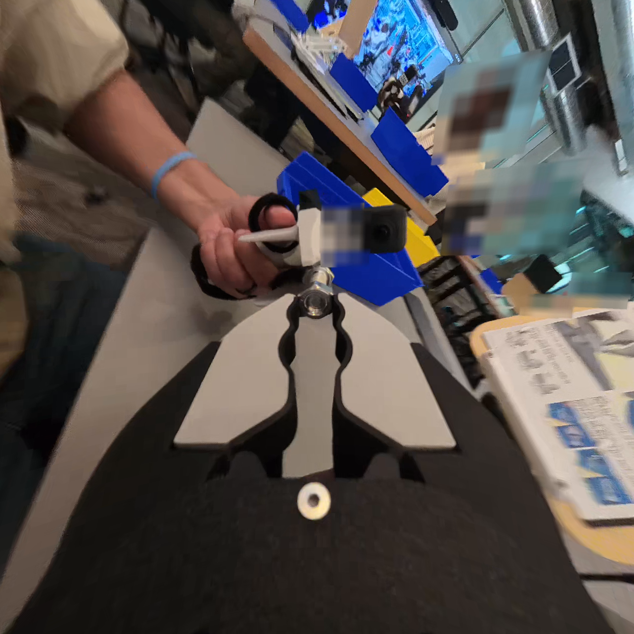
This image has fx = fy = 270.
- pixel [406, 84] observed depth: 198 centimetres
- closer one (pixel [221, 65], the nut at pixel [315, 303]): the nut at pixel [315, 303]
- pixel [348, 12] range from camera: 102 centimetres
